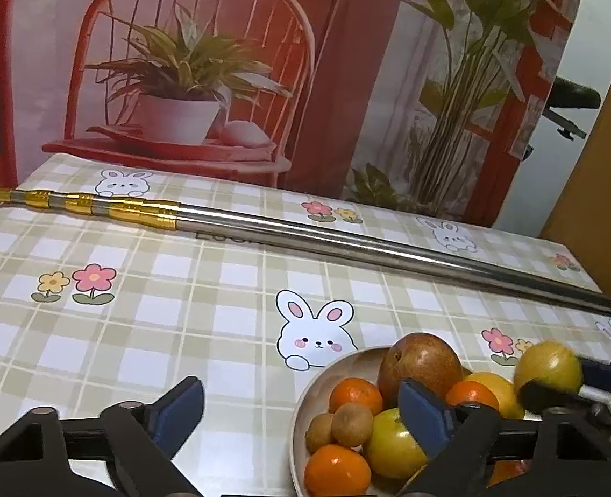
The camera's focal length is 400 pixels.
What's the range from the camera to the tan bowl at 303,412? Round it. Write numbers in words.
Twenty-three centimetres.
Please tell me whether the spot at pixel 433,116 or the spot at pixel 464,483 is farther from the camera.
The spot at pixel 433,116.
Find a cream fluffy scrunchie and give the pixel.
Not found.
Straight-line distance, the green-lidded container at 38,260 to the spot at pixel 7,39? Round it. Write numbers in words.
Green-lidded container not visible.
is there a small brown kiwi here
Write 1 for yes and 0 for no.
1
Locate a long metal pole with one point.
362,248
What depth does the camera see the spot at pixel 576,386 at? Round it. Write numbers in words.
Eighteen centimetres.
Depth of the spot at pixel 559,44 minus depth of the yellow-green apple at 392,443? Round it. Write numbers in words.
Forty-one centimetres.
